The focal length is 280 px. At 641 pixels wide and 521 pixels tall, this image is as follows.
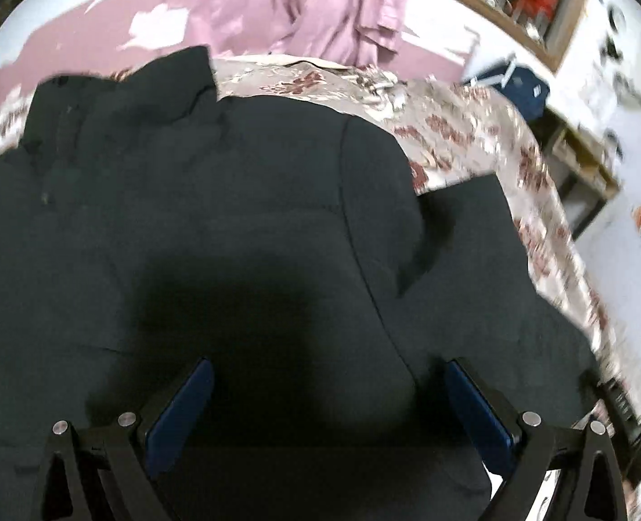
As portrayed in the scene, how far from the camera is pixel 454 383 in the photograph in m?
0.093

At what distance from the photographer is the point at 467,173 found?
525 mm

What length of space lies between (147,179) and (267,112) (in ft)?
0.337

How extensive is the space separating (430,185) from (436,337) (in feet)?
0.614

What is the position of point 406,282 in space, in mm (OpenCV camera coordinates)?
(45, 11, 139)

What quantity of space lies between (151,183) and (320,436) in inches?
6.24

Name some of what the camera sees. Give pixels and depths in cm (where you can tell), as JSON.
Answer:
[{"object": "collar", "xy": [122, 88]}, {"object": "black sweater", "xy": [207, 219], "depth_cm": 13.0}]

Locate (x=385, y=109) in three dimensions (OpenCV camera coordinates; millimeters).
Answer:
(147, -351, 565)

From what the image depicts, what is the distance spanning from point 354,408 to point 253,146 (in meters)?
0.155

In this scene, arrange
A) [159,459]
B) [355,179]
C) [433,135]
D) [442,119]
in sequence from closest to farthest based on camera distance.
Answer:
[159,459], [355,179], [433,135], [442,119]

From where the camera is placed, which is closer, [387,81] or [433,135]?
[433,135]

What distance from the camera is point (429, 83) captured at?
0.759m

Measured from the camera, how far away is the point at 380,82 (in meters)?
0.704

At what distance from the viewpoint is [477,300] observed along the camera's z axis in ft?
0.445

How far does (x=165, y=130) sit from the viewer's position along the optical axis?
181 mm

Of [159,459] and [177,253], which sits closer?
[159,459]

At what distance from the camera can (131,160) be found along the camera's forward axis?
0.153 m

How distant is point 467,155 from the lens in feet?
1.943
